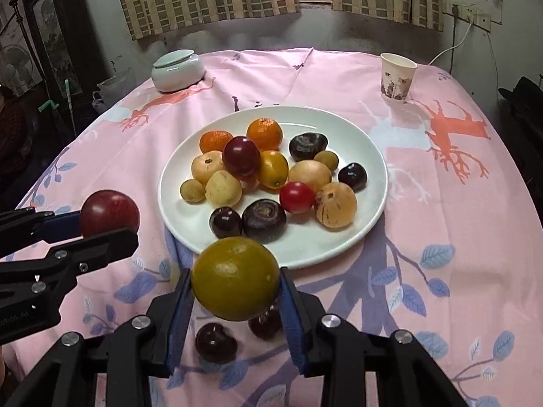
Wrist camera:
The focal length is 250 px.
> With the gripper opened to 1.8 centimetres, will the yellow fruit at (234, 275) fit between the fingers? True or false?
False
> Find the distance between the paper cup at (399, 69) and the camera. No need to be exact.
Around 31 centimetres
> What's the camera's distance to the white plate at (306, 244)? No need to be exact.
Around 22 centimetres
